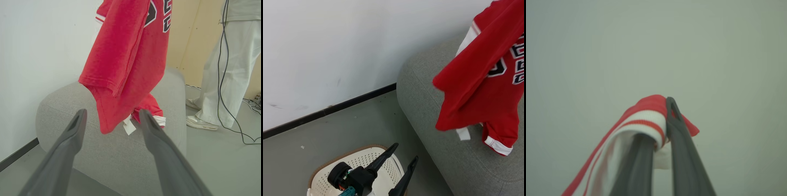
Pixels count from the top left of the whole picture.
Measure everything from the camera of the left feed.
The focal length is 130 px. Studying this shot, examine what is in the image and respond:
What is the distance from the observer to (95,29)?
77.7 centimetres

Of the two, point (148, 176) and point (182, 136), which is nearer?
point (148, 176)

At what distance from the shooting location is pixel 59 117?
0.422 m

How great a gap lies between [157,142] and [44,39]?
2.062 ft

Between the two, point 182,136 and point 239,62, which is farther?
point 239,62

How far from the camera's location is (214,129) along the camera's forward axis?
1.068 m

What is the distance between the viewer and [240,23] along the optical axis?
774 mm

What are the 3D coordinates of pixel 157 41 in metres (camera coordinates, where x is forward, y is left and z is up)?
(0.220, -0.043, 0.093)

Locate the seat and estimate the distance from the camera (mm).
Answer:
(116, 158), 376 mm

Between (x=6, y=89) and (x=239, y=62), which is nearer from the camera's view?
(x=6, y=89)

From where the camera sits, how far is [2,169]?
48.8cm

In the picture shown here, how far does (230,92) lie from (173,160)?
3.477ft

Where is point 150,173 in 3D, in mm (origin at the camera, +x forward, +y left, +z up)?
(359, -54, -200)

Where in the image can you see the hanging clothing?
(127, 62)

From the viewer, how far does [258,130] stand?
1188 mm

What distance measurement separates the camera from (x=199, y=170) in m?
0.726

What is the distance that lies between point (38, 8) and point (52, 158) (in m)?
0.602

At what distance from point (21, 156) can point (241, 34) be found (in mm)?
1337

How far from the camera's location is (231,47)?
84.2cm
